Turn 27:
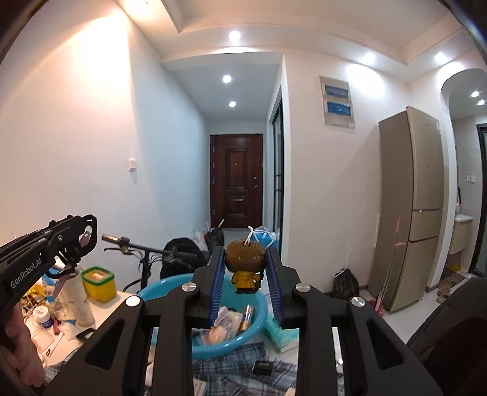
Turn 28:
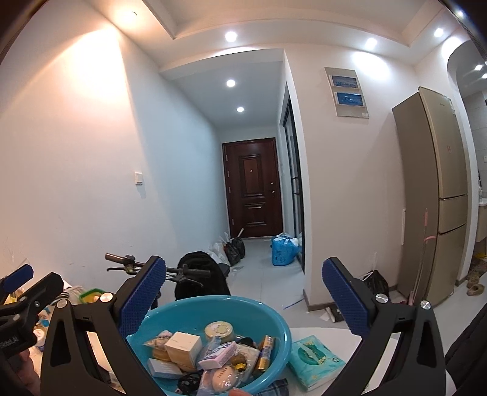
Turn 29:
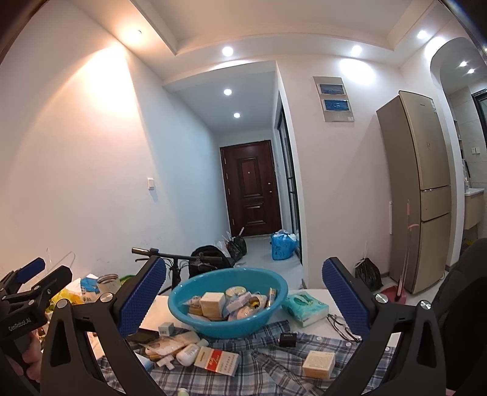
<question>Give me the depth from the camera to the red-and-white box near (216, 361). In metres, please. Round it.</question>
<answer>0.3</answer>
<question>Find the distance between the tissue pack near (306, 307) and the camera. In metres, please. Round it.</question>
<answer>0.4</answer>
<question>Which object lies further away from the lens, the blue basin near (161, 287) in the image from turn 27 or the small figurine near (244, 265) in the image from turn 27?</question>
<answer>blue basin</answer>
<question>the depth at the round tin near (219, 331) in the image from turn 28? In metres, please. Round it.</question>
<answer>0.4</answer>
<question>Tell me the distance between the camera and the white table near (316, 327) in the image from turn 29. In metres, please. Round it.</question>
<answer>0.4</answer>
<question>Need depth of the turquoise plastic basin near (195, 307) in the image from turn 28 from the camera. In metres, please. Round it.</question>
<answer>0.4</answer>
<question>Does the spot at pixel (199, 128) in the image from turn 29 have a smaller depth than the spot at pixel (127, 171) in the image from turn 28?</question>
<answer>Nope.</answer>
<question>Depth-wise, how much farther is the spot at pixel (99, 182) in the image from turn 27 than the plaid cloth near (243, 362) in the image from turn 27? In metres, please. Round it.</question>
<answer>0.6</answer>
